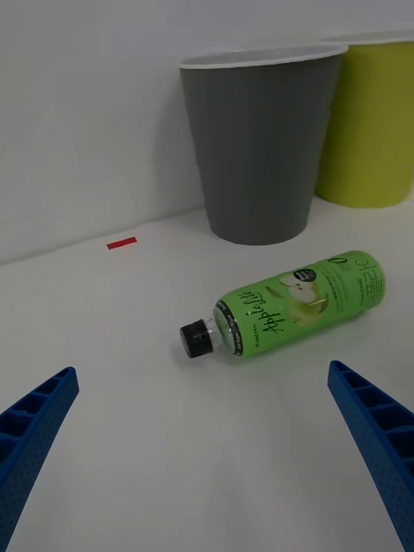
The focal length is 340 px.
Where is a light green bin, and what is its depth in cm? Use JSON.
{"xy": [370, 121], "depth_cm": 45.6}
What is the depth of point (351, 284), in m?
0.32
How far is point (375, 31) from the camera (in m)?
0.55
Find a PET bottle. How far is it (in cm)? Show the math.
Pixel: (293, 302)
Endpoints: (183, 345), (383, 273)
Span in pixels = sqrt((383 - 183)^2 + (345 - 273)^2) = 213 px
Real span: about 20.5 cm
Distance from the camera = focal length * real span / span in pixels = 340 * 20.5 / 213 = 32.7 cm
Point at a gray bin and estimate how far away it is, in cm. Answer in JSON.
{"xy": [259, 147], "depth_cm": 39.4}
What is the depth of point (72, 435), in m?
0.28
